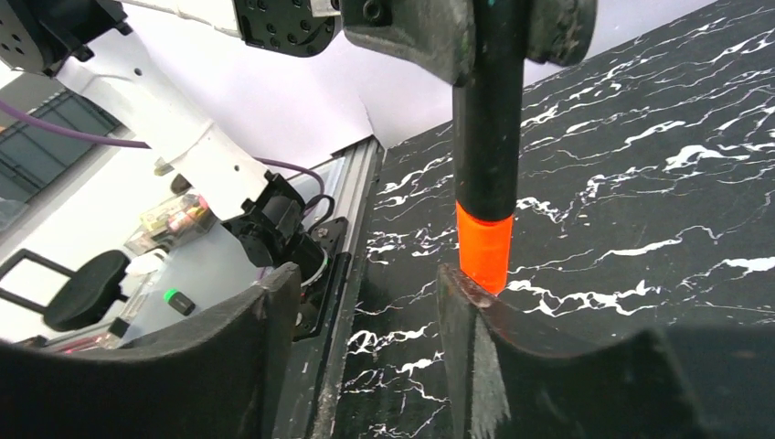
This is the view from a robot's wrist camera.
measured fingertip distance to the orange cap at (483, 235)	5.5 centimetres
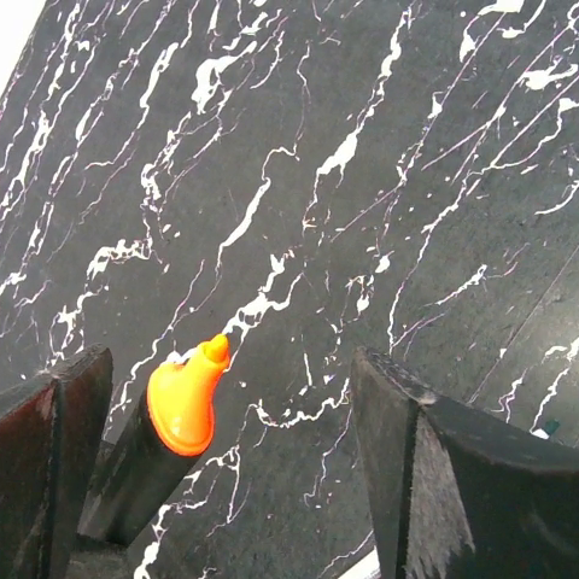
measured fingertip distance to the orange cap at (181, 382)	3.0 centimetres
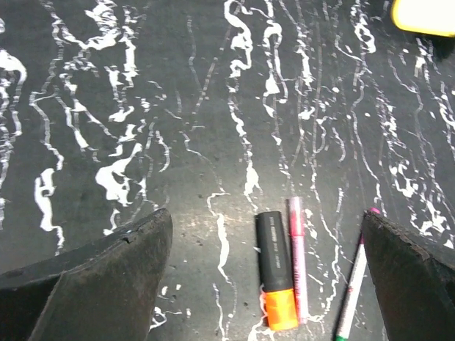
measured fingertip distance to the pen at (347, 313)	21.5 centimetres
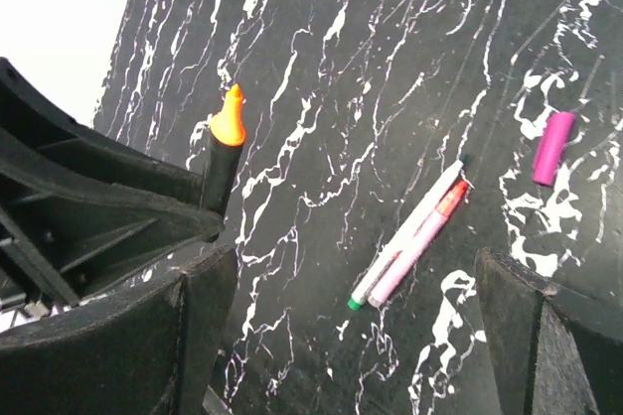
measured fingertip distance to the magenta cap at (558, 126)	15.8 centimetres
